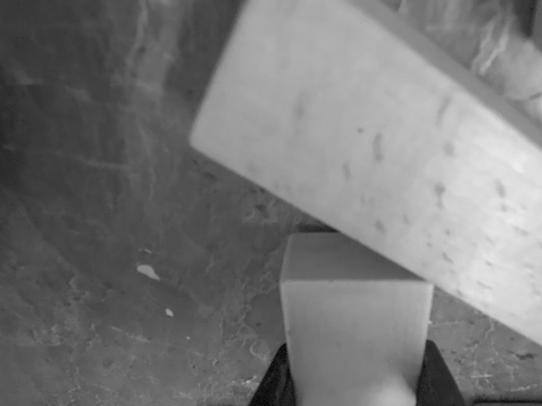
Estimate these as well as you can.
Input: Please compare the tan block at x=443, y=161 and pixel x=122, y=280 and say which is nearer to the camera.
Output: The tan block at x=443, y=161.
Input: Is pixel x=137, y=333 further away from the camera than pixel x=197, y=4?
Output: Yes.
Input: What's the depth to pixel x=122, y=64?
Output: 6.6 cm.
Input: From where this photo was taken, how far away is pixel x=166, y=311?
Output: 11.2 cm.
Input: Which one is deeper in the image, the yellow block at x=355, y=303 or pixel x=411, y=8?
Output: The yellow block at x=355, y=303.
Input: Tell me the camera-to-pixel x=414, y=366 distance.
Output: 7.5 cm.
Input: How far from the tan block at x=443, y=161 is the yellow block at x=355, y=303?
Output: 3.3 cm.
